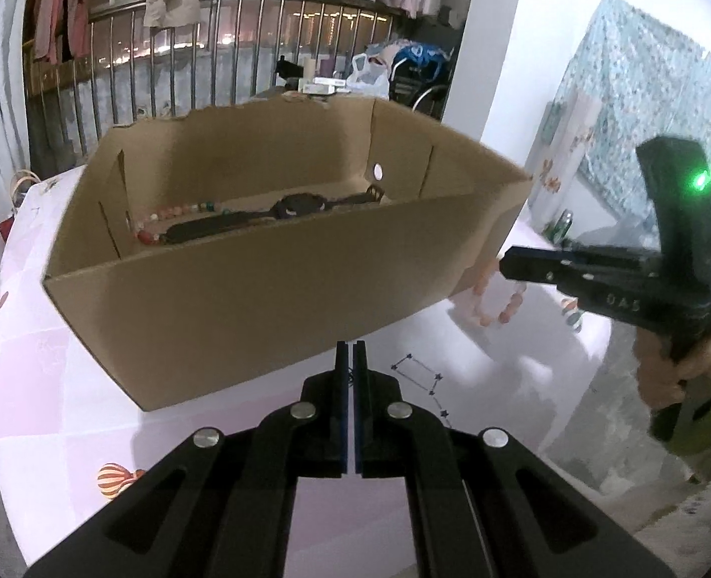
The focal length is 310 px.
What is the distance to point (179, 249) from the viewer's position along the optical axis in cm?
8.9

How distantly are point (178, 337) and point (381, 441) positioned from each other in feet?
0.313

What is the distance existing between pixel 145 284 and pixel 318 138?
0.283 metres

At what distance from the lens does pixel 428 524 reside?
0.143 ft

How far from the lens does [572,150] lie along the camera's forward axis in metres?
1.108

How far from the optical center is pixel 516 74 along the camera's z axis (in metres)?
0.995

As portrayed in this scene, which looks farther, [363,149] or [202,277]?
[363,149]

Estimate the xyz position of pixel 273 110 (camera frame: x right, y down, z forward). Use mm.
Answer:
(-83, -179, 266)

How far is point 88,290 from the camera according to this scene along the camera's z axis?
77 mm

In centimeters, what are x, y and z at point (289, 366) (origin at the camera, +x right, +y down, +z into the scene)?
(-4.1, 4.9, 18.6)

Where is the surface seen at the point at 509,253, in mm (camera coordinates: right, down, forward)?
(106, -24, 193)

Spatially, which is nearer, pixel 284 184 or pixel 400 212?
pixel 400 212

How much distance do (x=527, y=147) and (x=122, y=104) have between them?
260.3 cm

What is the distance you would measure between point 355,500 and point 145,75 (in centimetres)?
240.7

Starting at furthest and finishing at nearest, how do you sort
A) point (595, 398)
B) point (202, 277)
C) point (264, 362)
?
1. point (595, 398)
2. point (264, 362)
3. point (202, 277)

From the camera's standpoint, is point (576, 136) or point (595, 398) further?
point (576, 136)

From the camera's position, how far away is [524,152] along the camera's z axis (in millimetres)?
1379

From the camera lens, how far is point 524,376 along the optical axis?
0.206 m

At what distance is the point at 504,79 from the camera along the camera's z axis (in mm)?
997

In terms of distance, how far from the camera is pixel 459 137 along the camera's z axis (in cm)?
24.7

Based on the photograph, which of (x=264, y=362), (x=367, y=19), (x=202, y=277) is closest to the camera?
(x=202, y=277)

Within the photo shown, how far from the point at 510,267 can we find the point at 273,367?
16.9 centimetres

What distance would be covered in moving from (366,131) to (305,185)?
0.102m
